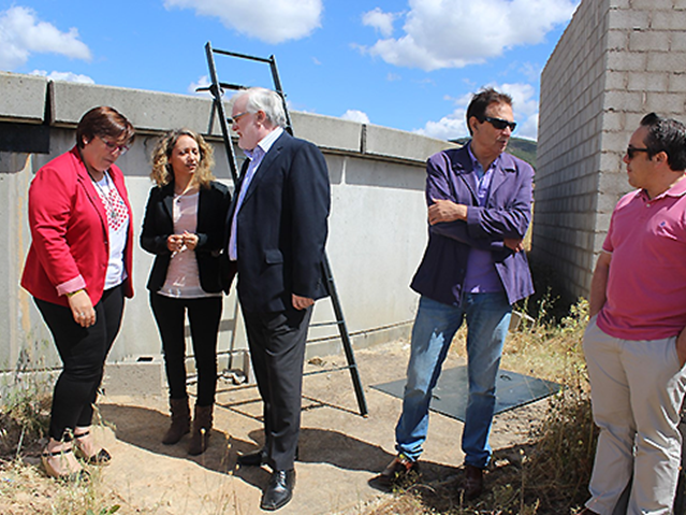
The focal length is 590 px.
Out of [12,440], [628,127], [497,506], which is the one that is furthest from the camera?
[628,127]

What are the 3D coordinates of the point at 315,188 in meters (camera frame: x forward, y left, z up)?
(2.95, 0.14, 0.34)

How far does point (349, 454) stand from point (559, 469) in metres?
1.24

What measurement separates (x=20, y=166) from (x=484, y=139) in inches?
125

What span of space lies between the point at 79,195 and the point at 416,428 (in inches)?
82.4

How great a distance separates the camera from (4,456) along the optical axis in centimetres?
333

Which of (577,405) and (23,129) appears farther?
(23,129)

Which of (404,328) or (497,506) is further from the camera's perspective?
(404,328)

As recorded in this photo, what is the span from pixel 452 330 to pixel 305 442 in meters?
1.32

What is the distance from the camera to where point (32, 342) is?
4303 millimetres

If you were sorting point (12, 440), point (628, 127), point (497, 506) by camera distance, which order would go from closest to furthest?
1. point (497, 506)
2. point (12, 440)
3. point (628, 127)

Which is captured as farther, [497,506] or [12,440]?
[12,440]

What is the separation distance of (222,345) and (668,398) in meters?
3.61

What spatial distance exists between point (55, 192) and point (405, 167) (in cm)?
408

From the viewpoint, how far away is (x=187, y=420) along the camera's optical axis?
370 cm

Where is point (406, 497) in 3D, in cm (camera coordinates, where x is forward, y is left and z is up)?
(298, -32, -122)

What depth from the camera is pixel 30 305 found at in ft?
14.0

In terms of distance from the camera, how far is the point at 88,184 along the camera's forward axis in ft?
9.89

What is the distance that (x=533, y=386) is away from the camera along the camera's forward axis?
16.2ft

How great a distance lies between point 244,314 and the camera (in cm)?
314

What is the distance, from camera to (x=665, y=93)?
5.89 meters

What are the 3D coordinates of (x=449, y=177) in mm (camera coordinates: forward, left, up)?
(3038, -553, 413)

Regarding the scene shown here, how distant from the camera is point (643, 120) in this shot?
2369 millimetres
